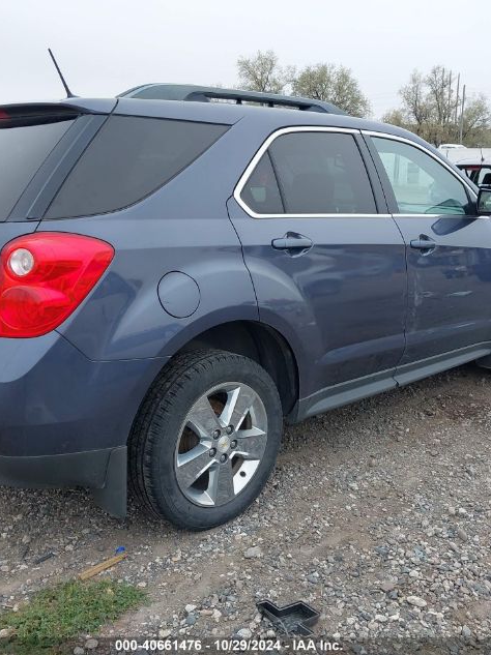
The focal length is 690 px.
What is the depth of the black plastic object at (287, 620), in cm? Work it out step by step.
Endpoints: (259, 612), (319, 614)
Actual size ~ 21.6 cm
Apparent size = sqrt((319 - 259)**2 + (614 - 612)**2) = 60 px
Depth = focal length * actual size / apparent size = 690 * 21.6 / 60 = 248.4 cm
